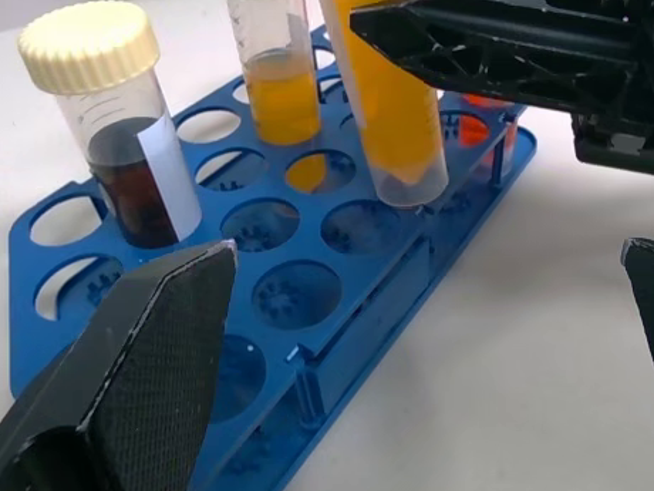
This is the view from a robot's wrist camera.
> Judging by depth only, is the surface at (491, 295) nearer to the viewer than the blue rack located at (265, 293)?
no
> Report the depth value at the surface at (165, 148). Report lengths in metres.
Roughly 0.172 metres.
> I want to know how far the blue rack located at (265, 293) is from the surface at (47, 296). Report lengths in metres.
Looks like 0.081 metres.
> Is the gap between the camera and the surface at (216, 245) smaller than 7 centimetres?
no
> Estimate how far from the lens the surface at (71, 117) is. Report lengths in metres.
That's 0.156 metres.
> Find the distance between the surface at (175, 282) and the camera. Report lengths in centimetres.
Approximately 7.9 centimetres.
